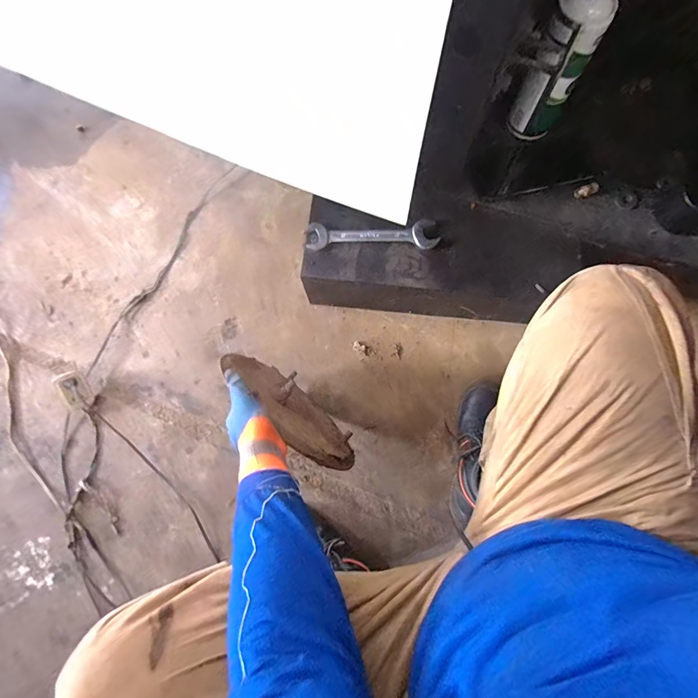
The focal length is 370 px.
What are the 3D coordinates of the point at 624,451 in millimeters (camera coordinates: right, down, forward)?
(278, 103, 373)

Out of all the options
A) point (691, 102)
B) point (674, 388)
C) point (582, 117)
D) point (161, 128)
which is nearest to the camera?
point (674, 388)

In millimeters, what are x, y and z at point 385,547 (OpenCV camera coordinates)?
(71, 383, 713)

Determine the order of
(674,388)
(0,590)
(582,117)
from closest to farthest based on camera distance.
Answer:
(674,388), (582,117), (0,590)

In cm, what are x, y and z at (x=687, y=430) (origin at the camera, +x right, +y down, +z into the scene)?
(33.7, 8.2, 36.9)

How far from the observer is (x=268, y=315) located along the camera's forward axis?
2.843ft

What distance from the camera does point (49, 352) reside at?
0.84m

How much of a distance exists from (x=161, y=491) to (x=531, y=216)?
2.752 feet

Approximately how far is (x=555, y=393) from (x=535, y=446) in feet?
0.21

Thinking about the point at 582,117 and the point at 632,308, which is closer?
the point at 632,308

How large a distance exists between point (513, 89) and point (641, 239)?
0.26 meters

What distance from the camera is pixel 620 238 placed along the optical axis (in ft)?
1.61

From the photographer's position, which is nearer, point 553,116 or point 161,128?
point 553,116

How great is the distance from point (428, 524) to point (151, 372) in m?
0.68

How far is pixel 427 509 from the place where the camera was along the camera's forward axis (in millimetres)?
740

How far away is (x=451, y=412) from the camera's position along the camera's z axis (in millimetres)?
782

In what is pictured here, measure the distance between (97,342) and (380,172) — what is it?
738mm

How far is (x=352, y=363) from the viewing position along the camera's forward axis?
0.82 meters

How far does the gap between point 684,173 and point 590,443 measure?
389 mm

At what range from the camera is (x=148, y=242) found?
0.92m

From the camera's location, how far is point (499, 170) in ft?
1.84

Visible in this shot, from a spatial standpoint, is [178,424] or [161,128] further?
[178,424]

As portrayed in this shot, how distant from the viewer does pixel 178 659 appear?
1.033 ft
